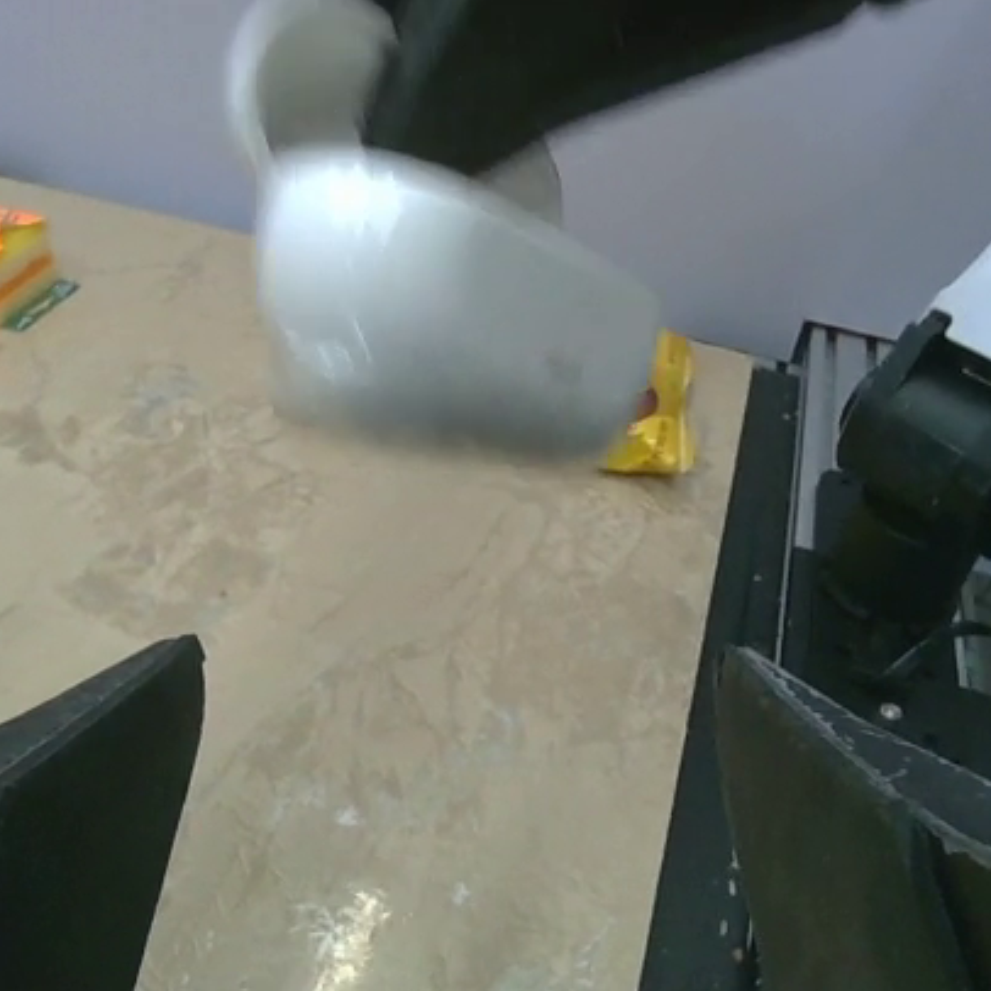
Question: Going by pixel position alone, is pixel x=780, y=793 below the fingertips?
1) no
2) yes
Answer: 2

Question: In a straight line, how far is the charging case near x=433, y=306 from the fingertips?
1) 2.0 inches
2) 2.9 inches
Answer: 2

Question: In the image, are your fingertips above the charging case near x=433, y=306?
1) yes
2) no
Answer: 2

